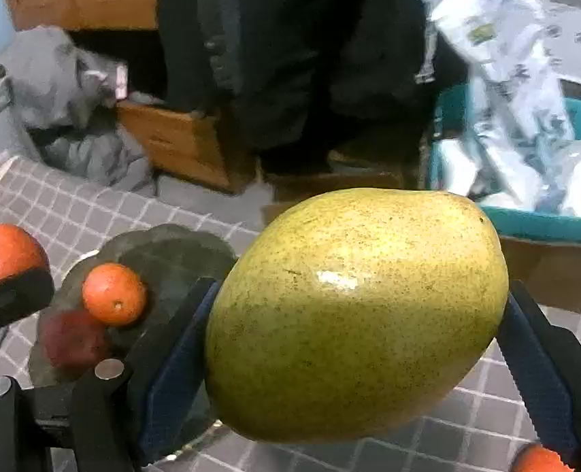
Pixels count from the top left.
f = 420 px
depth of point <191, 15>:
58.6 cm
point <248, 227> distance from viewpoint:
45.6 cm
Euclidean distance point <248, 227> to point <416, 325>:
38.1 cm
greater camera distance (point <198, 164>, point <416, 325>):
point <198, 164>
